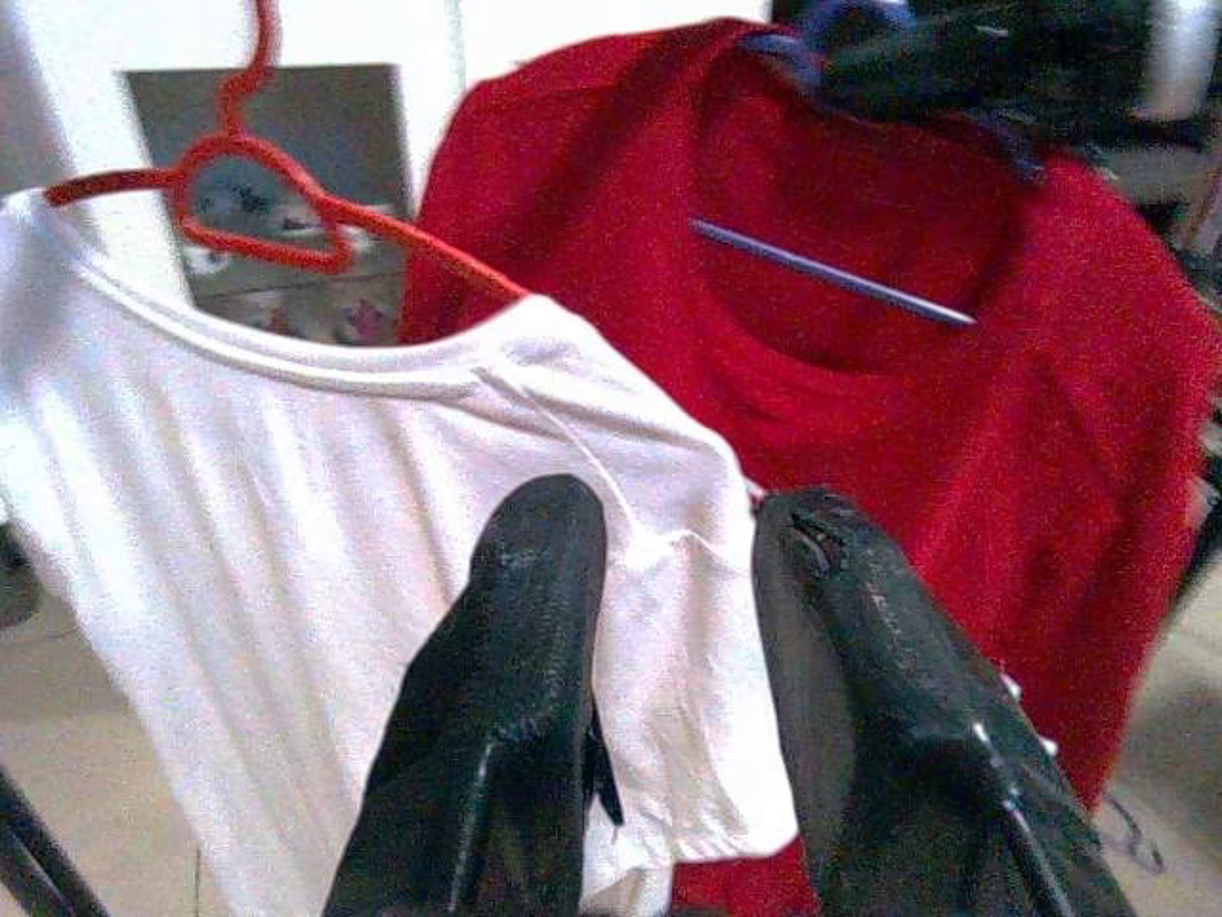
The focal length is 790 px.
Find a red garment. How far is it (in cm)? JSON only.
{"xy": [1020, 444], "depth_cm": 36.0}
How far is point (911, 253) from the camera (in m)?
0.350
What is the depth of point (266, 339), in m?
0.282
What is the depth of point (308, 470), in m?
0.310
